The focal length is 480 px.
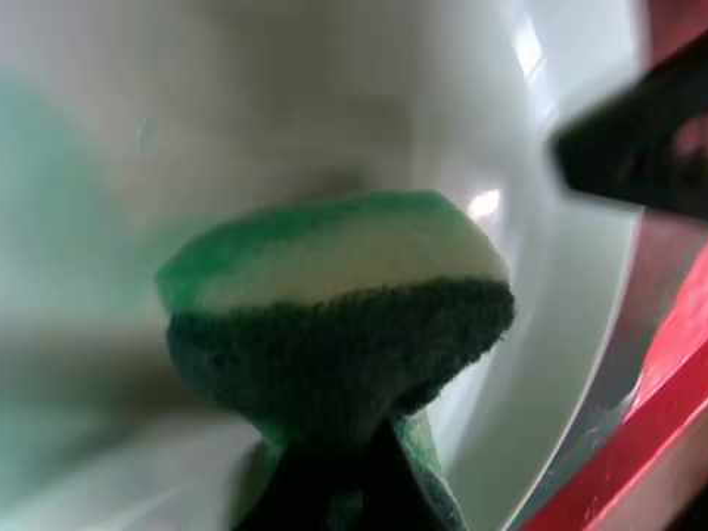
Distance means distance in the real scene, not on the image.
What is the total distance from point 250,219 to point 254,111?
0.061 feet

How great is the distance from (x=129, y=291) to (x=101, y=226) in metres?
0.012

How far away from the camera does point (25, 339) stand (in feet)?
0.236

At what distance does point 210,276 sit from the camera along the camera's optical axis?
0.080m

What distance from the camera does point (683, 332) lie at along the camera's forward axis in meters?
0.217

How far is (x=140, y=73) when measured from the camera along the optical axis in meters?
0.068

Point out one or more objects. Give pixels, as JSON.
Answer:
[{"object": "sponge", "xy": [334, 319]}]

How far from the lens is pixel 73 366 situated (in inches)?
3.04

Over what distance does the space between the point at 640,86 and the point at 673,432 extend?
20.0cm

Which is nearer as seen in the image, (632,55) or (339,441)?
(339,441)

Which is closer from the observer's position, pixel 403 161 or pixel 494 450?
pixel 403 161

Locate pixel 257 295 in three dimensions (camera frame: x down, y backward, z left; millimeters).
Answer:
(5, -76, 15)

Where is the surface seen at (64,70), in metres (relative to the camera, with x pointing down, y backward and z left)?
(-0.026, -0.063, 0.039)

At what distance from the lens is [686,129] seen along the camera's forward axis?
93 millimetres

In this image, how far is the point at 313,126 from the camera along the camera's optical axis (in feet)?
0.282

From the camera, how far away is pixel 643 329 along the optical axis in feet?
0.629

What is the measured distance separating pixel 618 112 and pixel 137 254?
9.5 cm

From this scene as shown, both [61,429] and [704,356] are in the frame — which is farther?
[704,356]
